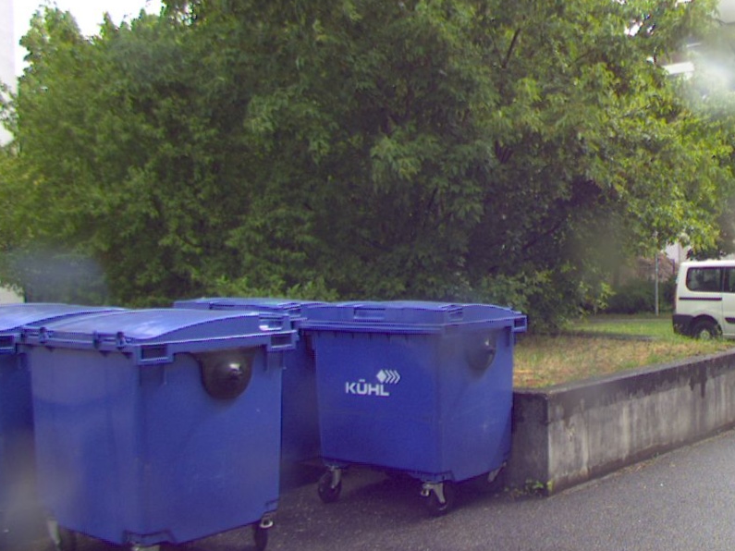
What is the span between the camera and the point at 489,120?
29.1ft

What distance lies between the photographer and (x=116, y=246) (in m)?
11.7

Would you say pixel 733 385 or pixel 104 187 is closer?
pixel 733 385

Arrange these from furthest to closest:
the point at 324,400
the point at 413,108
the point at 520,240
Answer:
the point at 520,240 → the point at 413,108 → the point at 324,400

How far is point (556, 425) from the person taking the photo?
6250 mm

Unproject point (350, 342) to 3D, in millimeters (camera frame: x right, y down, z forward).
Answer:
(-92, 430, 6135)

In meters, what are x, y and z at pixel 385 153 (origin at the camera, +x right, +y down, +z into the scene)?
(0.20, -1.13, 8.91)

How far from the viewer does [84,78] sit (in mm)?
11623

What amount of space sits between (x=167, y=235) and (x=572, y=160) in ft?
14.5

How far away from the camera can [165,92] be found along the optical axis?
10.4 m

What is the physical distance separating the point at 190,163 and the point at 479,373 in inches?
248

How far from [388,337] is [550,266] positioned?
603 centimetres

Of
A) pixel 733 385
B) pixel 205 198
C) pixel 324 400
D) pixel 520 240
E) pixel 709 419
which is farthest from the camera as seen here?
pixel 205 198

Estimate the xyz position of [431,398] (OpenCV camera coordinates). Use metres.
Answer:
(0.41, 0.74, 5.70)

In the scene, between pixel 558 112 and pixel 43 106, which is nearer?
pixel 558 112

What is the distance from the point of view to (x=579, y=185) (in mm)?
11390

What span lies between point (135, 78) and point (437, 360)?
19.6 ft

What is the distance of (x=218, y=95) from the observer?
11.0 metres

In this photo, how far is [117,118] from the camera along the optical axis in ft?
32.9

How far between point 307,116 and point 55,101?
4043 millimetres

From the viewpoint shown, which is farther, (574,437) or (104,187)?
(104,187)

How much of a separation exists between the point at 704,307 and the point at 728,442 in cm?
1209

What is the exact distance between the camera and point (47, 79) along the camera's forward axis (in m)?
11.0
